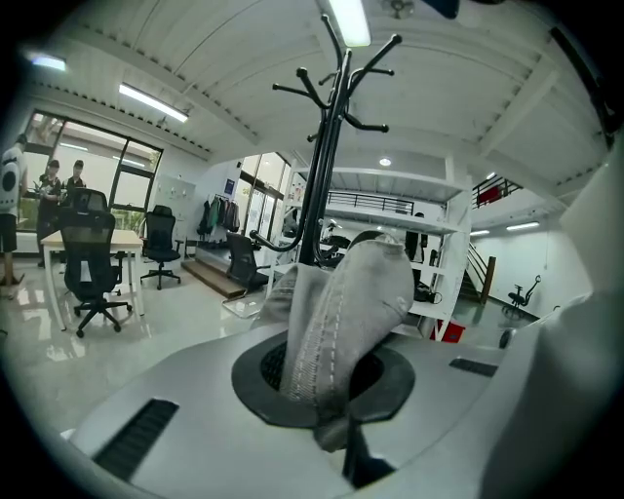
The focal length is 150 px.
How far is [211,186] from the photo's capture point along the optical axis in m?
3.404

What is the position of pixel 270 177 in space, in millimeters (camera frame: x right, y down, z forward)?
(-1767, -2823, 5438)

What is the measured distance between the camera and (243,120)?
6.264 feet

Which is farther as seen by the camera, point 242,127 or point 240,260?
point 242,127

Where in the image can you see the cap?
(344, 313)

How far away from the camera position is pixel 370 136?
182.8cm

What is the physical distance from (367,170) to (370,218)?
52.0 cm

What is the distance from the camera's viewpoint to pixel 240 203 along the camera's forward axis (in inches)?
179.30

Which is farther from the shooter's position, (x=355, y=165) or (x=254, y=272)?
(x=355, y=165)

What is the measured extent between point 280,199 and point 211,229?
3355 millimetres

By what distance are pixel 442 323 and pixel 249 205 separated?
18.681ft

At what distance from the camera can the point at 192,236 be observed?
3.184m

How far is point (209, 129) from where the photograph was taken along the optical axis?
202.9 centimetres

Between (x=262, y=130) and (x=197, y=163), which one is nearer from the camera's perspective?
(x=262, y=130)

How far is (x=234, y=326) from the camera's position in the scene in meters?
1.365

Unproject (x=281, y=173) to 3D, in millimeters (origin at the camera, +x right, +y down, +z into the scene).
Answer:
(-1446, -3222, 5897)

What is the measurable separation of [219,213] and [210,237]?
0.705m

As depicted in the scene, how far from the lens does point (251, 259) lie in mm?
1542
